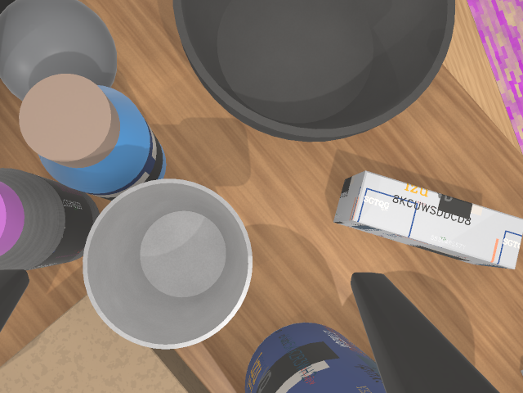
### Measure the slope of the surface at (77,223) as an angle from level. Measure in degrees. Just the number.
90

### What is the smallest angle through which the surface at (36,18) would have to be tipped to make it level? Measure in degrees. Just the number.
9

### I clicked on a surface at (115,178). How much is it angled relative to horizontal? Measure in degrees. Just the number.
65

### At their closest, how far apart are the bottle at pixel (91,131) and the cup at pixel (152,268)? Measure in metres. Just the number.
0.005

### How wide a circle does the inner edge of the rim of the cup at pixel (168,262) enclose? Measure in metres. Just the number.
0.061

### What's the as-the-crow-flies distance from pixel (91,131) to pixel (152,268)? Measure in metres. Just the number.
0.104

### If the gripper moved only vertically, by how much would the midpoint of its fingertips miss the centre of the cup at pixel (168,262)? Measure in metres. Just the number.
0.012

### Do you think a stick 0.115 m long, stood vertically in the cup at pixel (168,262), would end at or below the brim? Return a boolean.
False

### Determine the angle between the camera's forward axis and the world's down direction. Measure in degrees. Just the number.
8

